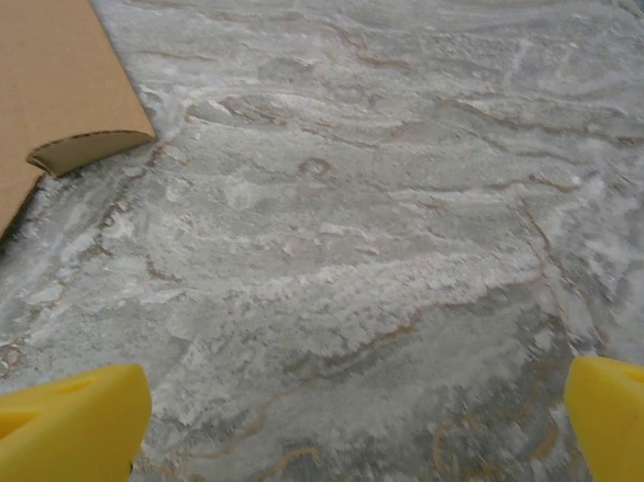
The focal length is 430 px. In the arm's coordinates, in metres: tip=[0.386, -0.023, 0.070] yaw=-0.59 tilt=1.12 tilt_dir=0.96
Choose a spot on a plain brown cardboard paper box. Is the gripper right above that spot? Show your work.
Plain brown cardboard paper box: pixel (71, 111)
Spot straight below the gripper: (352, 436)
Gap right in the image ≈ -0.141 m
Gap up in the image ≈ 0.149 m
Image right, in the arm's axes = (cos(yaw), sin(yaw)) = (cos(-0.59), sin(-0.59)) = (0.831, -0.556)
Image up, in the arm's axes = (-sin(yaw), cos(yaw)) = (0.556, 0.831)
Move = gap right · image right + gap up · image up = -0.141 · (0.831, -0.556) + 0.149 · (0.556, 0.831) = (-0.034, 0.202) m
Goal = tip + move = (0.386, -0.023) + (-0.034, 0.202) = (0.352, 0.179) m
Distance to move = √((-0.034)² + 0.202²) = 0.205 m
Lined up (within 0.02 m)? 0.205 ≥ 0.02, so no
